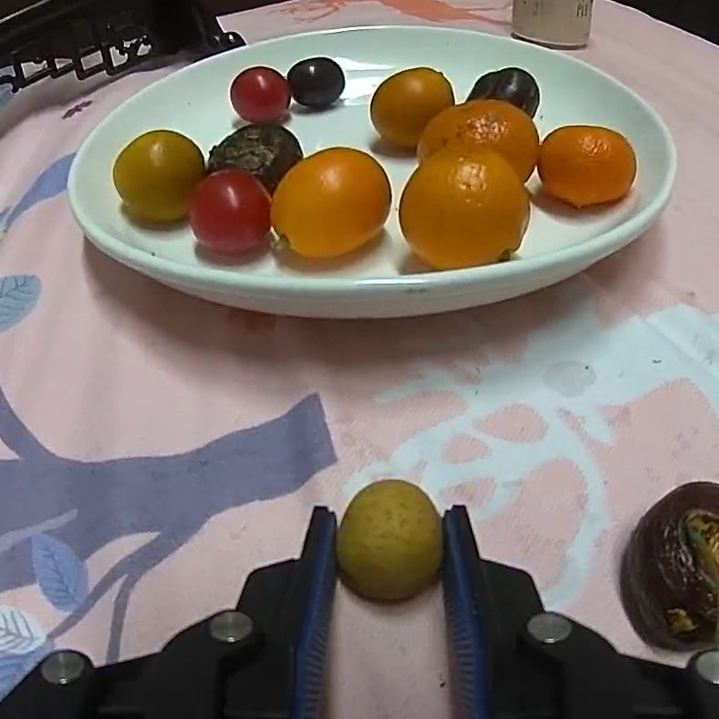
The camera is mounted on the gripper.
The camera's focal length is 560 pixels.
What would you say the width of the small yellow fruit at (388, 539) is?
Answer: 22 millimeters
What is the Euclidean distance between the small yellow fruit at (388, 539) and the white plate at (378, 284)?
Answer: 60 millimeters
